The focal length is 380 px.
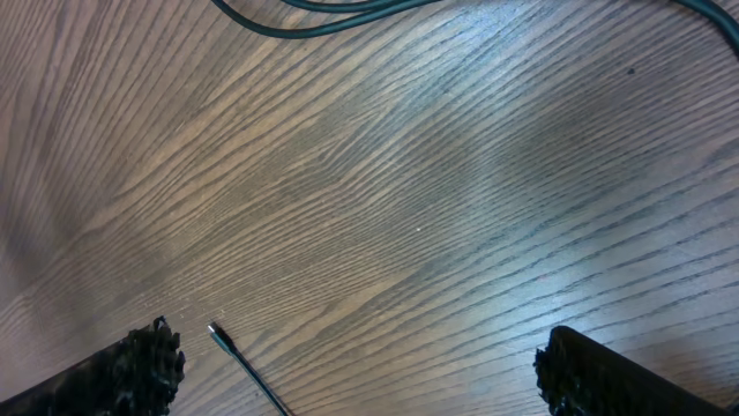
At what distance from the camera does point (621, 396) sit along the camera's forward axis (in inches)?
2.67

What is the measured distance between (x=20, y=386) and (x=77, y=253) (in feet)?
1.210

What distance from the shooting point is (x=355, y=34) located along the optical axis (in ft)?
0.647

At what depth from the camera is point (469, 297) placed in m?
0.227

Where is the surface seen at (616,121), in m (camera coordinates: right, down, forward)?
(0.113, -0.038, 0.168)

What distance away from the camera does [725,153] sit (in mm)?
157

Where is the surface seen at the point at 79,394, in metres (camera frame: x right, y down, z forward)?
(-0.048, 0.031, 0.062)

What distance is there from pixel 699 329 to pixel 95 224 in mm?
449

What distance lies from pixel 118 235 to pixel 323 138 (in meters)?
0.238

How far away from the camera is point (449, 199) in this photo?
0.209 meters

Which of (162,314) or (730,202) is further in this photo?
(162,314)

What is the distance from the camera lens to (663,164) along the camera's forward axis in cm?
16.7

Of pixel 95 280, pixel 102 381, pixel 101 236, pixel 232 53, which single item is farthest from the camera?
pixel 95 280

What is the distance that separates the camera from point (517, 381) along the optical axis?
23.4 centimetres

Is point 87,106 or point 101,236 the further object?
point 101,236

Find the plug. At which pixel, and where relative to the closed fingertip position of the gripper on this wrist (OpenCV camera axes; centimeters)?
(215, 332), offset (-13.1, 7.5, 23.1)

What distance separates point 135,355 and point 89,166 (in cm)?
31.5

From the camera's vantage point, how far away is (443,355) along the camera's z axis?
249 mm
